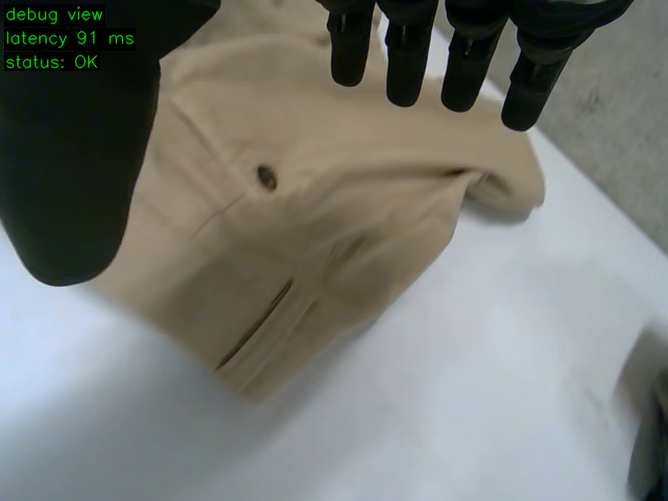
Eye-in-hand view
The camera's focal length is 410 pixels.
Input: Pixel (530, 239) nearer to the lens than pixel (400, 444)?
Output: no
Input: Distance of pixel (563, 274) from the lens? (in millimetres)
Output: 397
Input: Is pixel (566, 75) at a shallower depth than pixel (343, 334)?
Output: no
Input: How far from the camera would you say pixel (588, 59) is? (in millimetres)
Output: 574
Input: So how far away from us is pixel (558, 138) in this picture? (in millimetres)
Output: 633
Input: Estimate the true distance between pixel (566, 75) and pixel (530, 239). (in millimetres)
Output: 350
